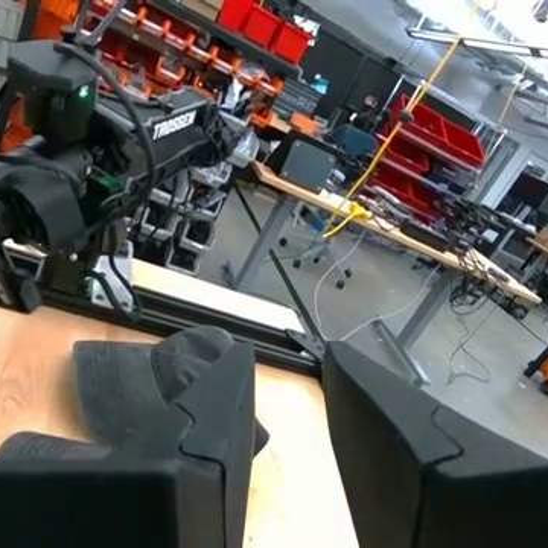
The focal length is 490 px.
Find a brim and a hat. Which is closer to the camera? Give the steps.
Brim: pixel (31, 446), depth ~ 35.0 cm
Hat: pixel (133, 375), depth ~ 46.6 cm
Compare the depths: 35.0 < 46.6
Closer: brim
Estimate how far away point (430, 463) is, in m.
0.059
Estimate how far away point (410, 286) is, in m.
4.459
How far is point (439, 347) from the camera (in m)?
3.539
